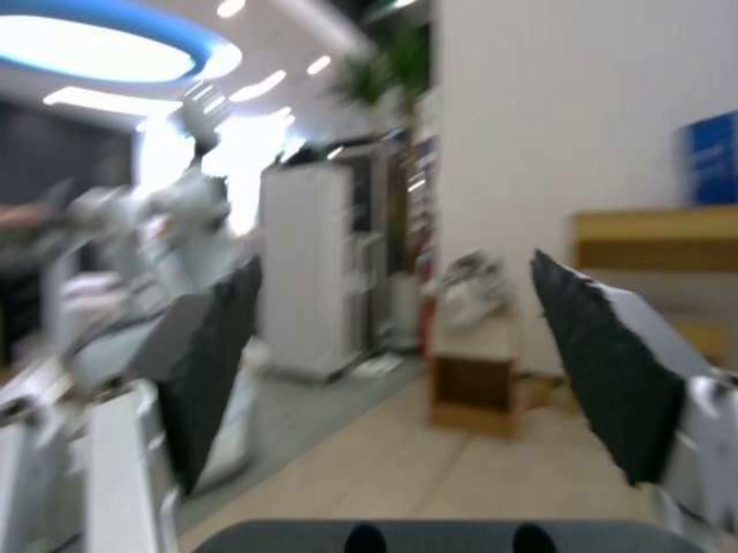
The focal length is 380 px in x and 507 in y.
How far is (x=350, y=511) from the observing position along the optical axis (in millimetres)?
1176

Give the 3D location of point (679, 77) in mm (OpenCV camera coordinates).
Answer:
(1651, -802, 1996)

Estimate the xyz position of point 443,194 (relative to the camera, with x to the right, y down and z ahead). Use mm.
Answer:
(529, -456, 2750)

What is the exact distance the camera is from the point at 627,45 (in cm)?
211.6

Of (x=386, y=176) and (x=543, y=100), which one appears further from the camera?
(x=386, y=176)

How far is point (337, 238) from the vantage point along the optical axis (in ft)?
7.999

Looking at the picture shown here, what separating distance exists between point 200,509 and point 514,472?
110.5cm

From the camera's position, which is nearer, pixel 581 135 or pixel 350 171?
pixel 581 135

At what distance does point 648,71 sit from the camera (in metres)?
2.069

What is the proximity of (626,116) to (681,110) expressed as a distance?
240 millimetres

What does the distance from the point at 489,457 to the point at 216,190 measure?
130.2cm

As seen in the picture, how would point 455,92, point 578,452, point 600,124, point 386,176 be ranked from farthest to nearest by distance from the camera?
point 386,176 > point 455,92 > point 600,124 > point 578,452

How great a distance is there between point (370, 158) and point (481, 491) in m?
2.517

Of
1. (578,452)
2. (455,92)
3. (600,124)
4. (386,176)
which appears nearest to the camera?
(578,452)

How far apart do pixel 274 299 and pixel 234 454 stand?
118.8 cm

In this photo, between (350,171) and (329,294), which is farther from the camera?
(350,171)

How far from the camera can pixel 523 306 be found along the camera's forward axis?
7.933 feet

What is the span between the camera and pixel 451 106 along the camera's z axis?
2.700 metres

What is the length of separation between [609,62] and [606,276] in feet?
3.094

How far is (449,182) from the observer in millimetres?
2721

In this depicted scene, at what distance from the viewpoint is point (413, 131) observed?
10.752 ft

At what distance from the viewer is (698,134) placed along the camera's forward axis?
169.3cm

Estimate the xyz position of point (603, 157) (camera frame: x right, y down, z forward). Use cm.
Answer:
(136.2, -52.8, 219.0)
